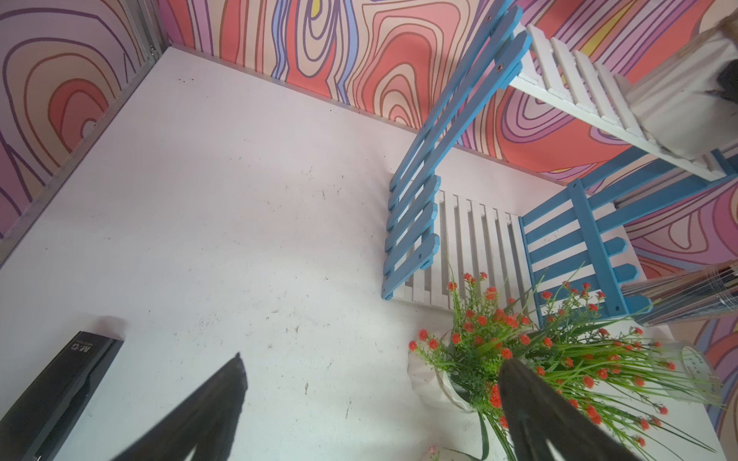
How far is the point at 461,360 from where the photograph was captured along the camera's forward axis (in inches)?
10.31

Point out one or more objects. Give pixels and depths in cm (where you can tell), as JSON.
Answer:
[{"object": "red-orange plants", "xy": [499, 338], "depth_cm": 24.1}, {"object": "black box", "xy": [51, 390]}]

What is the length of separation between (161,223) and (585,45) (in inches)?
29.12

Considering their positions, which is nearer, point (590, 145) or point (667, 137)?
point (667, 137)

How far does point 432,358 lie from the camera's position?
0.269m

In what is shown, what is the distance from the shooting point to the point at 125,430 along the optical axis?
0.245 meters

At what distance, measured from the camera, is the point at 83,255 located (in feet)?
0.951

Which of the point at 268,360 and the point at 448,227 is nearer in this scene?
the point at 268,360

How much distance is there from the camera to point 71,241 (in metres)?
0.291

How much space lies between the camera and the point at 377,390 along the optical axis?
1.079ft

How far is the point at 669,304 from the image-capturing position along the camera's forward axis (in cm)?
49.6

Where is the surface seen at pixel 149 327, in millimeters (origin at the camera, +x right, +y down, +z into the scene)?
(-242, 104, 282)

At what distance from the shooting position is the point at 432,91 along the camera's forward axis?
53.7cm

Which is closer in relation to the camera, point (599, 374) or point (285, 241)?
point (599, 374)

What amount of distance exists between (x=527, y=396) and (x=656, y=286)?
0.690 m

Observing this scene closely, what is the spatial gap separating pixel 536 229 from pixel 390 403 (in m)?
0.398

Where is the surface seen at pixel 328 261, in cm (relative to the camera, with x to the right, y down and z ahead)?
(-6.1, 4.8, 38.1)

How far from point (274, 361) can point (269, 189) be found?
0.228m
